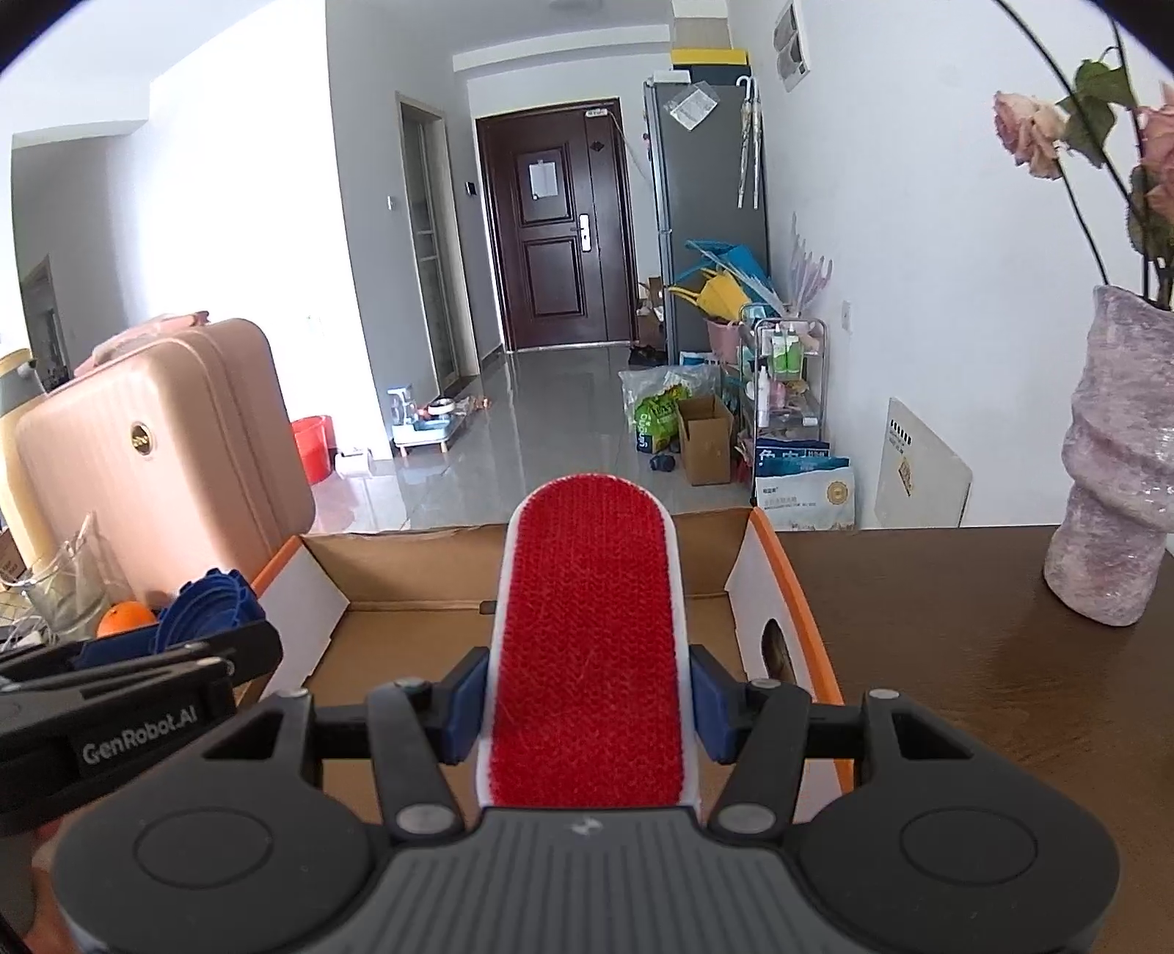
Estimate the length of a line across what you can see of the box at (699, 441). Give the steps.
True size ≈ 19.7 cm
Edges: (680, 443), (731, 438)
Size in pixels = √((731 − 680)² + (443 − 438)²) = 51 px
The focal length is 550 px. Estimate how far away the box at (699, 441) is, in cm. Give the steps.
Distance = focal length × true size / size in pixels = 550 × 19.7 / 51 = 212.5 cm
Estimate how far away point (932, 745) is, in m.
0.070
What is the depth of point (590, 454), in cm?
254.0
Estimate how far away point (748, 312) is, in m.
1.910
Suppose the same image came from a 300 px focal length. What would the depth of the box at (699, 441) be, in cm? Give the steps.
Distance = focal length × true size / size in pixels = 300 × 19.7 / 51 = 115.9 cm
